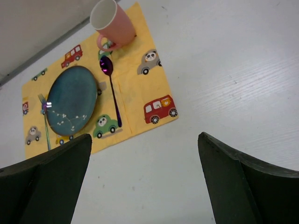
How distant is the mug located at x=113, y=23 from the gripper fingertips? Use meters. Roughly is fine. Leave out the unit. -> 0.37
